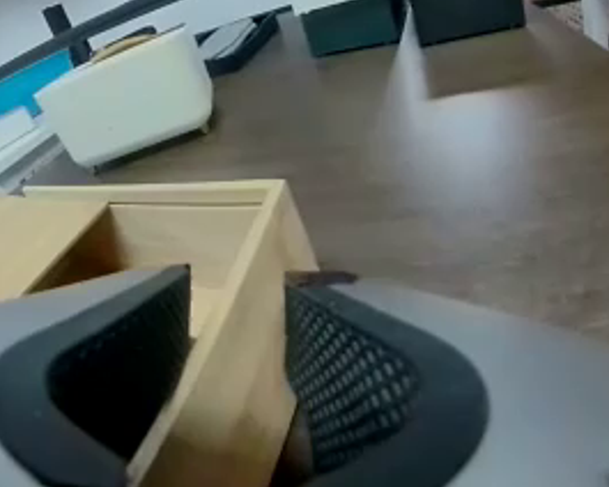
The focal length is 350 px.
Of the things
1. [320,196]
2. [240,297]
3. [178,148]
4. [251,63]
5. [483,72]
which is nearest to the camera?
[240,297]

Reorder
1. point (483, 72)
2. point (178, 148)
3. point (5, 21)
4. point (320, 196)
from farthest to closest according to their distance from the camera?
1. point (5, 21)
2. point (178, 148)
3. point (483, 72)
4. point (320, 196)

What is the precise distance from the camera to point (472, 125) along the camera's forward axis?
0.27 metres

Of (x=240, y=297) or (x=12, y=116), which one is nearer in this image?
(x=240, y=297)

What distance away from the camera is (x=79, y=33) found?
1.16 meters

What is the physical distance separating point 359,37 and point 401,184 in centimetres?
32.8

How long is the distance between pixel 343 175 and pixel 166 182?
0.625 ft

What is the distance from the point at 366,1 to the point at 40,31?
5.03 metres

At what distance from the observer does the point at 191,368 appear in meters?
0.10

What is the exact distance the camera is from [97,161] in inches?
15.68

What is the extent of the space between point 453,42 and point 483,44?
0.138 feet

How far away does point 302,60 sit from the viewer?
20.63 inches

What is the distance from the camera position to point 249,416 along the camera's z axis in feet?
0.44

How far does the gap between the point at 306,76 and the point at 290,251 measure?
383mm

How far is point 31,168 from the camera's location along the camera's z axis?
2.205 ft

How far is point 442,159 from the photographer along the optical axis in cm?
25.6

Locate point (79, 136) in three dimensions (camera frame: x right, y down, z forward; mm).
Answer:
(-285, -117, 367)

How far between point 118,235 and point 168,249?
0.134 ft

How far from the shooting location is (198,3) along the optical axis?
4.93 metres

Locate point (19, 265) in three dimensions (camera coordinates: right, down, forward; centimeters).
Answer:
(-15.9, 2.6, 16.8)

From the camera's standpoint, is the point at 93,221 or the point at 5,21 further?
the point at 5,21

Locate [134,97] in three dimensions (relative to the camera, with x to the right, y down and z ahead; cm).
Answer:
(-19.9, -16.0, 34.6)

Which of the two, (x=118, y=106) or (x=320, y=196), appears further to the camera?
(x=118, y=106)
